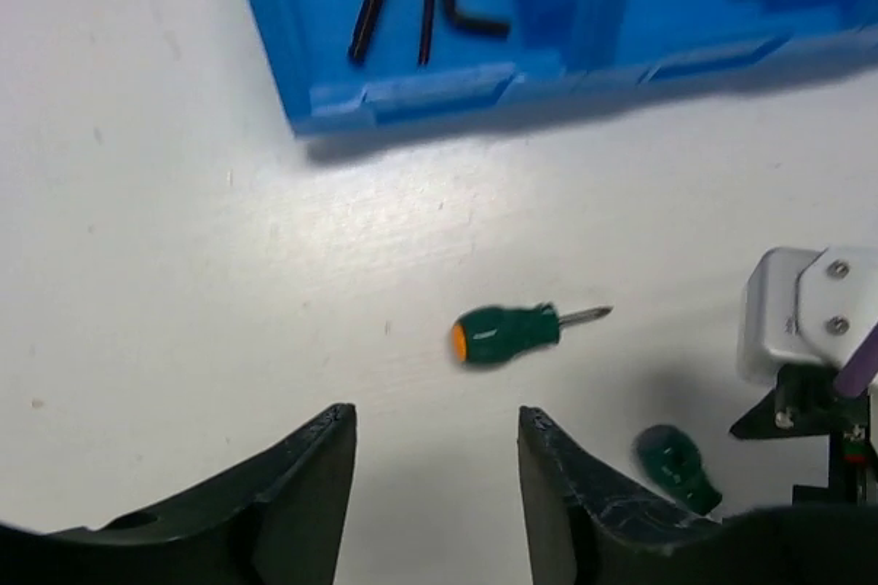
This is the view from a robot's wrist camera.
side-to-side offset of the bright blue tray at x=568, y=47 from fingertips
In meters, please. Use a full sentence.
Compared with the fingertips, the bright blue tray at x=568, y=47 sits off to the side by 0.068 meters right.
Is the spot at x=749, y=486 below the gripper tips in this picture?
Yes.
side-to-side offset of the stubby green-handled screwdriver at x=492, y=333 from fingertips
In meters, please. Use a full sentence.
Compared with the fingertips, the stubby green-handled screwdriver at x=492, y=333 sits off to the side by 0.025 meters right.
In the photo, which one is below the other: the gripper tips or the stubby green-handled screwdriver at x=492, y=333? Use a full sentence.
In the photo, the gripper tips are below the stubby green-handled screwdriver at x=492, y=333.
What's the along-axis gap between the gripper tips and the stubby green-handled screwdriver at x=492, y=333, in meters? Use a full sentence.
Counting only the direction the gripper points, the stubby green-handled screwdriver at x=492, y=333 is ahead of the jaw tips by 0.128 meters.
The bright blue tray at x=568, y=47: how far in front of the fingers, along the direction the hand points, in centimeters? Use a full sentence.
Counting only the direction the gripper points, the bright blue tray at x=568, y=47 is ahead of the jaw tips by 25.9 centimeters.
